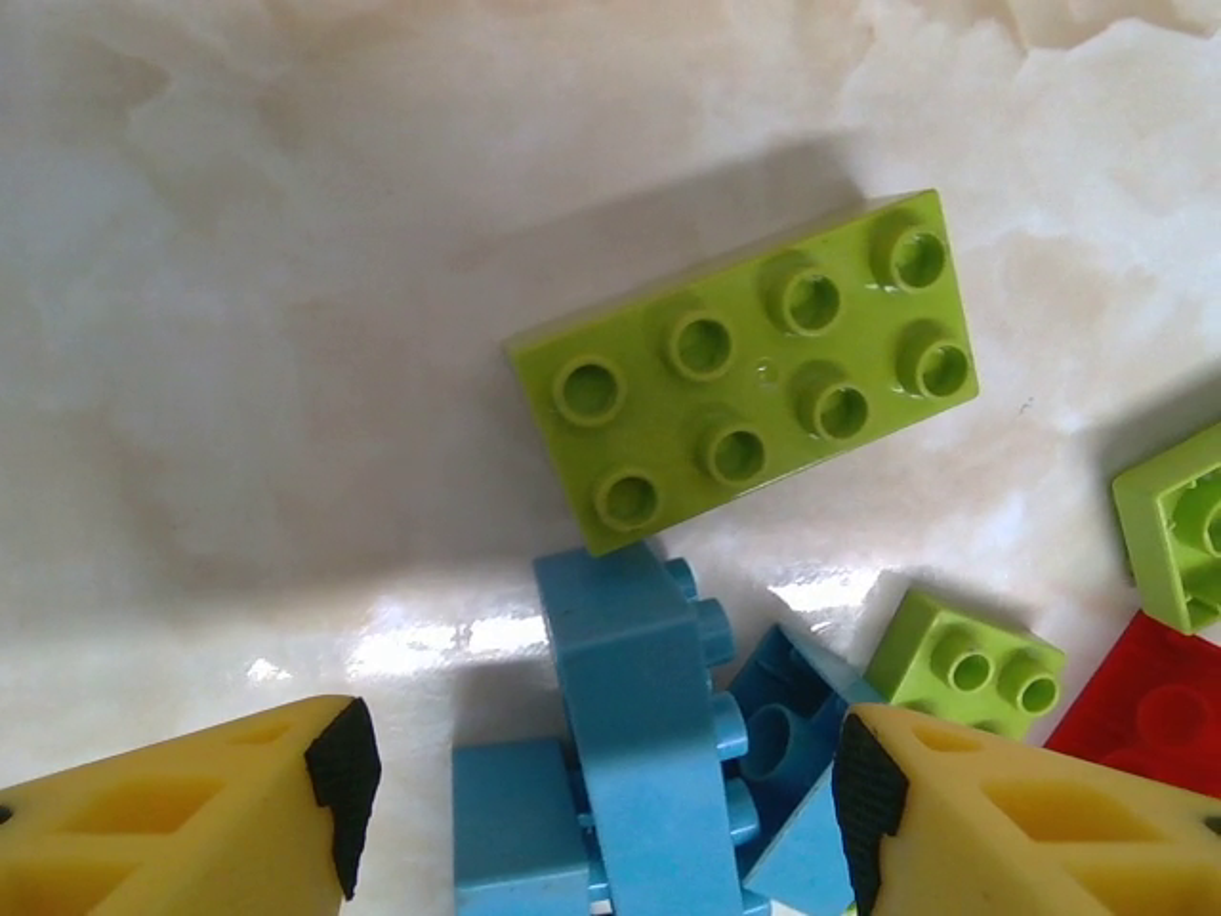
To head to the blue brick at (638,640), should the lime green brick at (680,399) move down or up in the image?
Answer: down
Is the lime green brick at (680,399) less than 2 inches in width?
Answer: yes
